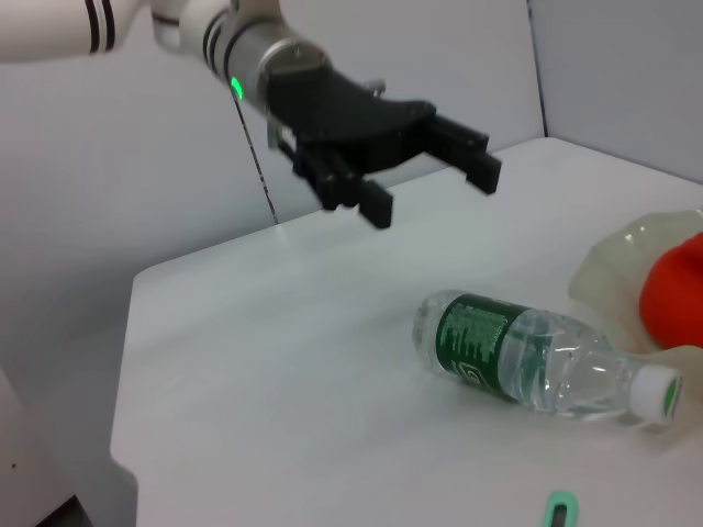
The orange at pixel 677,288 is how far from the camera, in centimetres?

43 cm

The point at 390,484 or the point at 250,149: which one is nearer the camera?

The point at 390,484

Not the pixel distance, the real one: how far is the point at 517,493 from the orange at pixel 677,288, in centimetres?

17 cm

Report the depth difference of the point at 366,328 with respect to the point at 517,493. Use centimetres.

21 cm

Can you tell if the point at 49,202 is more than 100 cm away from the camera?

No

The point at 607,312 and the point at 301,255: how much farther off is the second one, in centimetres?

33 cm

How distant is the point at 49,202 from the point at 607,312, in centimetres?

66 cm

